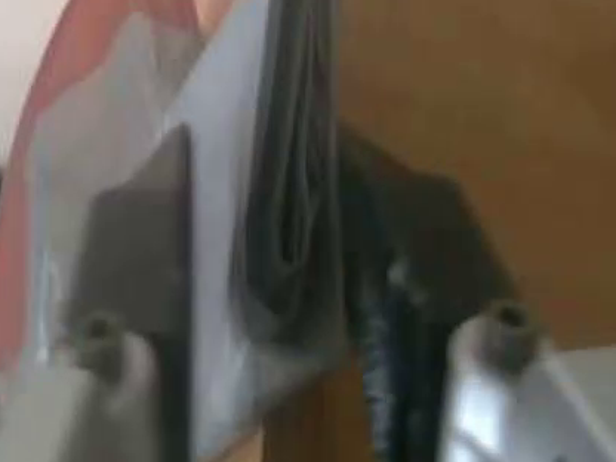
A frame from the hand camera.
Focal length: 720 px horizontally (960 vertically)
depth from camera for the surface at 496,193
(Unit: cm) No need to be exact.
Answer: About 16 cm.
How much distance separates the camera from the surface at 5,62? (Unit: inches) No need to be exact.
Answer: Depth: 20 in.
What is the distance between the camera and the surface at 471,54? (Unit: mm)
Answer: Around 175 mm.
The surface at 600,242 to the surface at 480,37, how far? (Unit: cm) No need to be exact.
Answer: I get 4 cm.
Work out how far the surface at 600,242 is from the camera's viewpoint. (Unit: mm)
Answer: It's 168 mm away.
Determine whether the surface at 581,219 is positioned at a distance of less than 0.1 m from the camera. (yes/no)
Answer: No
